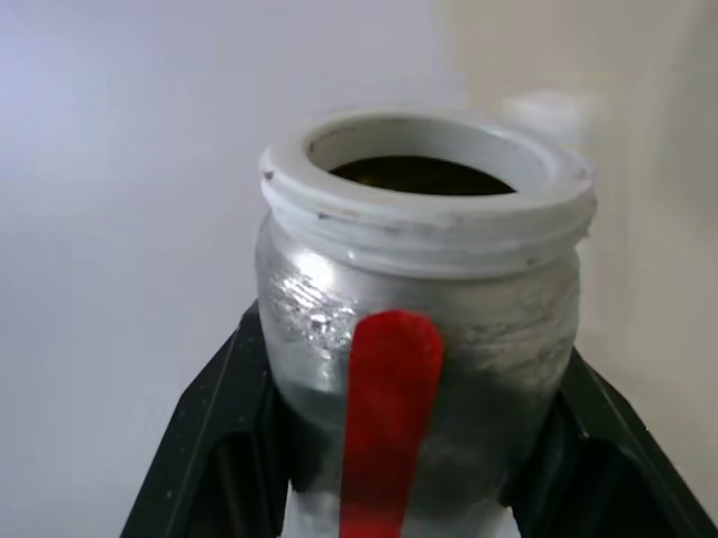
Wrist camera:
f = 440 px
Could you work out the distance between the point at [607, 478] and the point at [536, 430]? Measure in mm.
11 mm
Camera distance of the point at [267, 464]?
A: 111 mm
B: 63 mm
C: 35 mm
B
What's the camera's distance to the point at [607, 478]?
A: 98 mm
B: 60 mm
B
